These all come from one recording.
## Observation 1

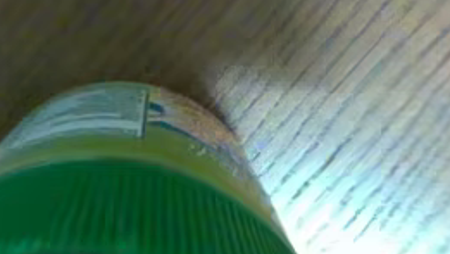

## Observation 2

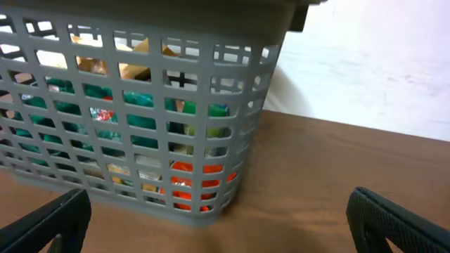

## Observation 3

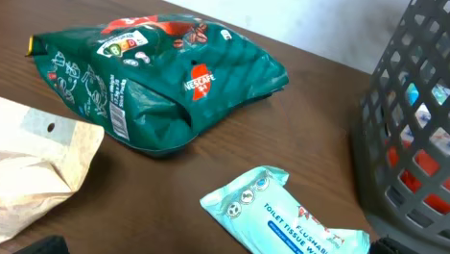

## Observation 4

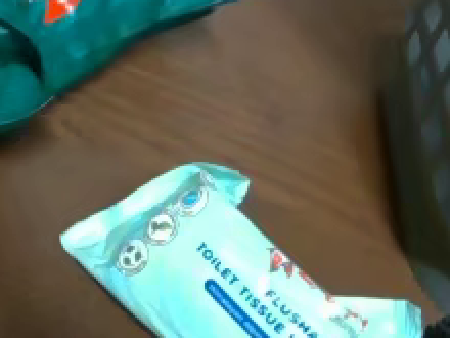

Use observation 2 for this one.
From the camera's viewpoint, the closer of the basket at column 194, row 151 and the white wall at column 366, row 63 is the basket.
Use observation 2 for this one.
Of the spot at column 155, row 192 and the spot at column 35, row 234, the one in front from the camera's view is the spot at column 35, row 234.
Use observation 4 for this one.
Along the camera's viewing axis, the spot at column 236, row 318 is 0.237 m out.
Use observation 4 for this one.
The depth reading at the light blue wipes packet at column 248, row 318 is 0.236 m.
